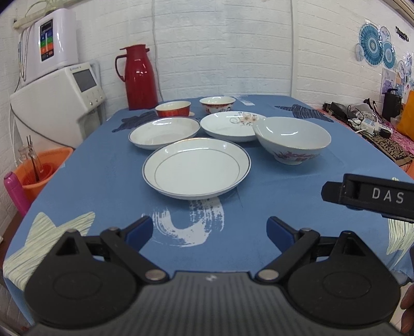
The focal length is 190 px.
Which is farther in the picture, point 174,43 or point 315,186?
point 174,43

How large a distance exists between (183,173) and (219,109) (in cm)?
30.5

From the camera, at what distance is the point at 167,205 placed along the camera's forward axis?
0.885 ft

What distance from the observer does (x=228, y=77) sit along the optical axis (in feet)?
2.73

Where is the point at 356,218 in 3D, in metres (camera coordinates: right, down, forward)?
(0.212, 0.068, 0.222)

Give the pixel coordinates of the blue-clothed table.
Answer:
(103, 181)

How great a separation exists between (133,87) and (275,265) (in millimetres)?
814

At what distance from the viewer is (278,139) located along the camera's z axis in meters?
0.39

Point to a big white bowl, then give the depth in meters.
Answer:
[292, 139], 0.380 meters

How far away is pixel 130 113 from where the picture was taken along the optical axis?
70.7 centimetres

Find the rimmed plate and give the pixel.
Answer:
(196,168)

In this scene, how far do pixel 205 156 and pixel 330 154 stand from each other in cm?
27.5

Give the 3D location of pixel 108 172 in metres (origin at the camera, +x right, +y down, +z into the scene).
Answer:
(-0.211, 0.001, 0.347)

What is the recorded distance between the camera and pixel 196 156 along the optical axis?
0.36m

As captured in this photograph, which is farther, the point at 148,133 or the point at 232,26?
the point at 232,26

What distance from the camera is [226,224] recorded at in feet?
0.78

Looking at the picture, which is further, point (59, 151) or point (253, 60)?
point (253, 60)

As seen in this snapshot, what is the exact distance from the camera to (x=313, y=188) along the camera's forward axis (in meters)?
0.28

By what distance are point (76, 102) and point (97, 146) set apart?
301 millimetres

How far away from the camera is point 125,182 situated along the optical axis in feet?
1.04
